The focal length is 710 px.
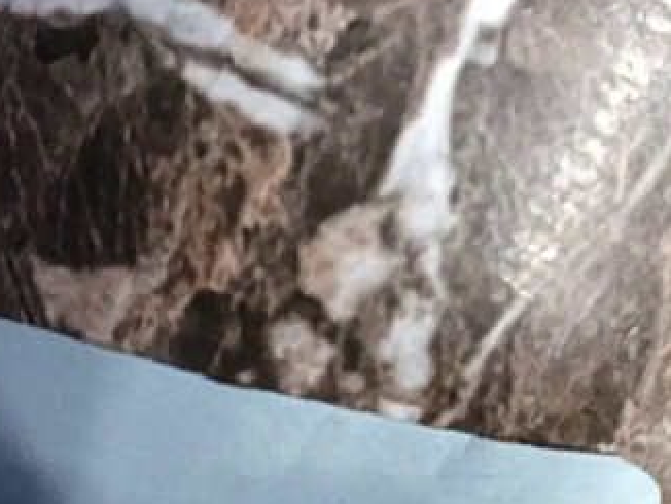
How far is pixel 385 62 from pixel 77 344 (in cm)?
5.4

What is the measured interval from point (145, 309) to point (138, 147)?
0.068 ft

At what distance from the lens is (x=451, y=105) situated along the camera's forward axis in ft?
0.265

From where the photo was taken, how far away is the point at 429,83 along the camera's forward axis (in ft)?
0.263

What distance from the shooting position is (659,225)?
3.30 inches

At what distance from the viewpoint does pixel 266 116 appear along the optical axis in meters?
0.082

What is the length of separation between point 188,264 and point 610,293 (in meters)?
0.054

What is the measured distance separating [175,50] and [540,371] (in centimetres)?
6.1

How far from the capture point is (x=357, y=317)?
0.288ft

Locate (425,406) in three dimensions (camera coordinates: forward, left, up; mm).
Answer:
(91, -12, -20)

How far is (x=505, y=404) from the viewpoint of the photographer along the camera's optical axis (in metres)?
0.090

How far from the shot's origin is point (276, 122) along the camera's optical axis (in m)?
0.082

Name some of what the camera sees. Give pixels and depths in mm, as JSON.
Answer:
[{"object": "light blue cloth", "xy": [229, 478], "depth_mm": 93}]

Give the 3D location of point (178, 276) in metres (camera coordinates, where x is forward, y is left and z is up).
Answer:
(0.087, 0.020, -0.003)

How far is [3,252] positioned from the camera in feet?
0.285
